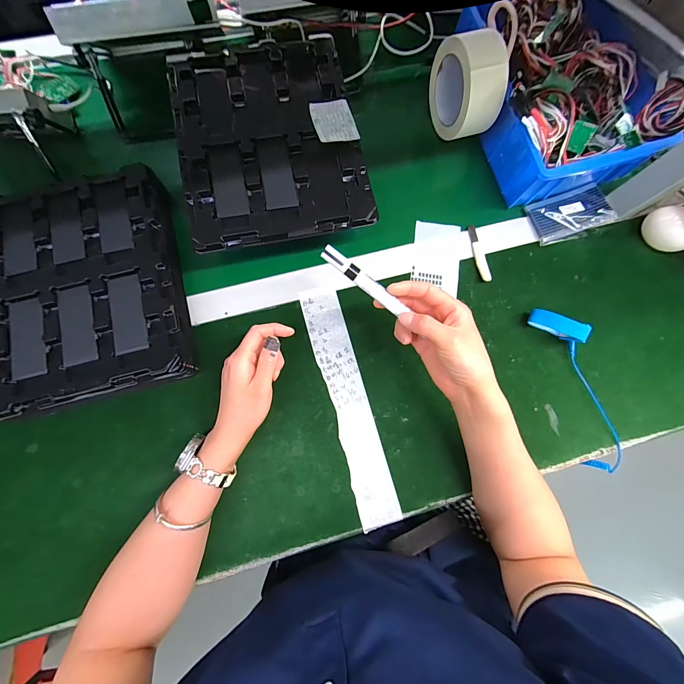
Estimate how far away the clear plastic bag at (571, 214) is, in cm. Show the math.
Edges: (532, 227), (607, 201)
Actual span ≈ 11.5 cm
Span in the image = √((607 - 532)² + (227 - 201)²) = 79 px
Focal length ≈ 320 px
Depth = focal length · actual span / span in the image = 320 · 11.5 / 79 = 46.6 cm
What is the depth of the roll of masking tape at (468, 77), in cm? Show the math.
Edges: (468, 31), (468, 137)
Actual span ≈ 14.2 cm
Span in the image = 137 - 31 = 106 px
Depth = focal length · actual span / span in the image = 320 · 14.2 / 106 = 42.9 cm
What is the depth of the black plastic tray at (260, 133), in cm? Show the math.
Edges: (263, 42), (296, 239)
Actual span ≈ 24.7 cm
Span in the image = √((296 - 263)² + (239 - 42)²) = 200 px
Depth = focal length · actual span / span in the image = 320 · 24.7 / 200 = 39.5 cm
